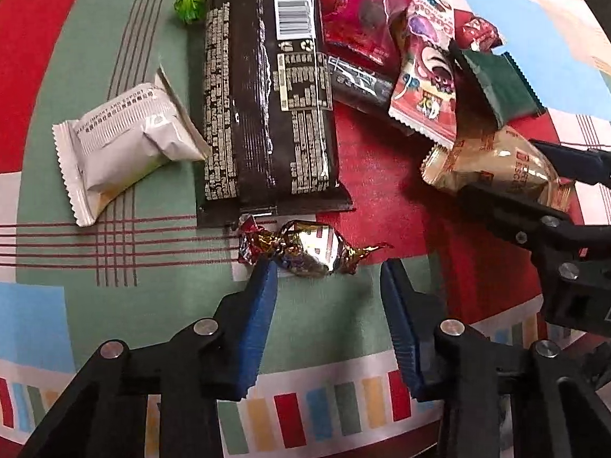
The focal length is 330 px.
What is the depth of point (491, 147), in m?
0.140
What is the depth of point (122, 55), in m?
0.138
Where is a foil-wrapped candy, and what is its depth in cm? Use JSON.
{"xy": [307, 248], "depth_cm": 11.9}
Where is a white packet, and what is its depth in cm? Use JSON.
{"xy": [142, 129], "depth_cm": 10.3}
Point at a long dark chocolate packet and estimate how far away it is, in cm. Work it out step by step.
Pixel: (268, 121)
Endpoints: (203, 99), (330, 83)
Size in pixels = sqrt((330 - 203)^2 + (99 - 83)^2) = 128 px
Real size ≈ 5.2 cm
Distance = focal length * real size / size in pixels = 330 * 5.2 / 128 = 13.4 cm
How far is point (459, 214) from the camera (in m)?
0.154
